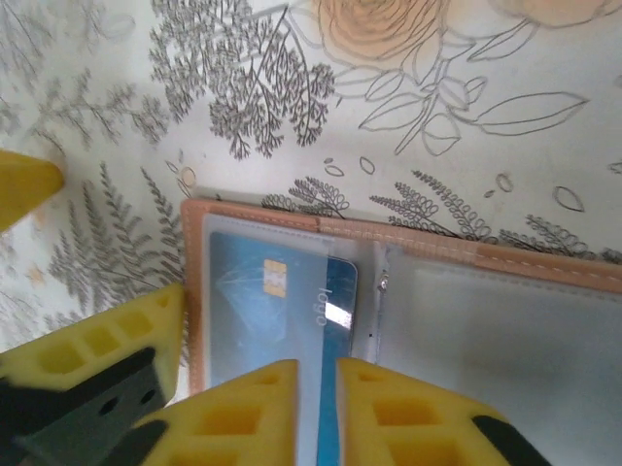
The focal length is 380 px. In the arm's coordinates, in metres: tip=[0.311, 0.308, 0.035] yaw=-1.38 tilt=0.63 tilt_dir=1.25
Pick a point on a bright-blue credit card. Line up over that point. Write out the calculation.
Bright-blue credit card: at (282, 300)
Going straight down, the gripper lands at: (359, 341)
Gap right in the image ≈ -0.027 m
Gap up in the image ≈ 0.009 m
Image right, in the arm's axes = (cos(yaw), sin(yaw)) = (cos(-1.38), sin(-1.38)) = (0.190, -0.982)
Image up, in the arm's axes = (-sin(yaw), cos(yaw)) = (0.982, 0.190)
Move = gap right × image right + gap up × image up = -0.027 × (0.190, -0.982) + 0.009 × (0.982, 0.190) = (0.004, 0.028) m
Goal = tip + move = (0.311, 0.308) + (0.004, 0.028) = (0.315, 0.336) m
Length of the move = √(0.004² + 0.028²) = 0.028 m
Lined up before the move (within 0.02 m)? 0.028 ≥ 0.02, so no
